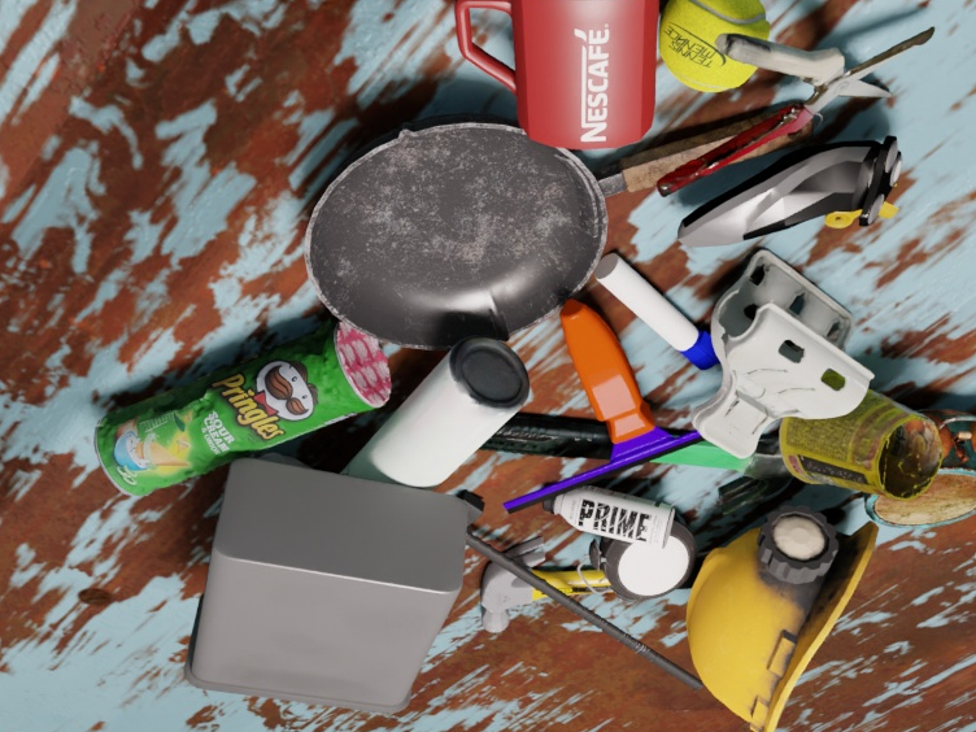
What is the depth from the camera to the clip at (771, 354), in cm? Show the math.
Opposite edges: (829, 296), (716, 445)
Real size parallel to the image plane: about 14.2 cm
Size in the image = sqrt((829 - 716)^2 + (445 - 296)^2) = 187 px
Focal length: about 1190 px
Depth = focal length * real size / size in the image = 1190 * 14.2 / 187 = 90.4 cm
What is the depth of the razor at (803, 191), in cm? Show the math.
Opposite edges: (681, 221), (891, 190)
Real size parallel to the image plane: about 14.3 cm
Size in the image = sqrt((891 - 681)^2 + (221 - 190)^2) = 212 px
Depth = focal length * real size / size in the image = 1190 * 14.3 / 212 = 80.3 cm
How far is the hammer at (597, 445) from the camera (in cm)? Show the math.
Opposite edges: (483, 447), (788, 473)
Real size parallel to the image plane: about 26.2 cm
Size in the image = sqrt((788 - 483)^2 + (473 - 447)^2) = 306 px
Depth = focal length * real size / size in the image = 1190 * 26.2 / 306 = 101.9 cm
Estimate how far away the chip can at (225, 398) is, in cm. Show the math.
Opposite edges: (101, 460), (384, 353)
Real size parallel to the image plane: about 23.0 cm
Size in the image = sqrt((384 - 101)^2 + (460 - 353)^2) = 303 px
Depth = focal length * real size / size in the image = 1190 * 23.0 / 303 = 90.3 cm
